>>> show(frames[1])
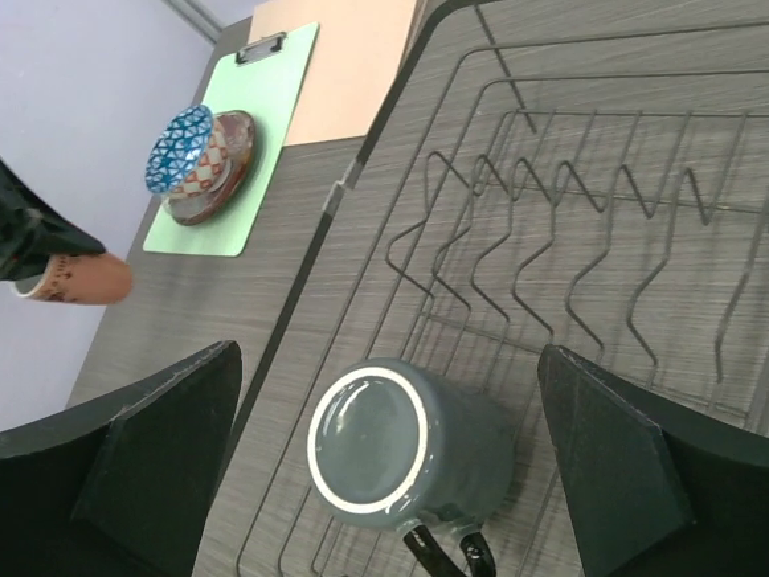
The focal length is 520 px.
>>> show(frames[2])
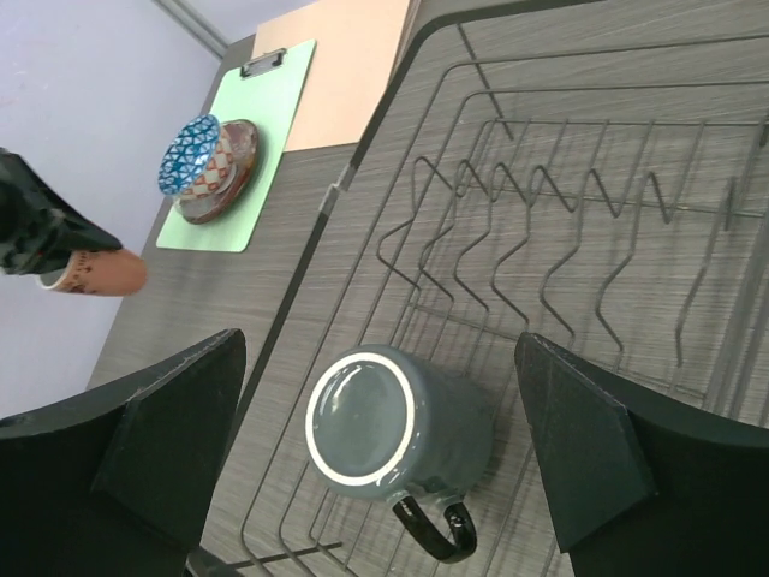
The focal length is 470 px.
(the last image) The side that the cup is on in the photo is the left.
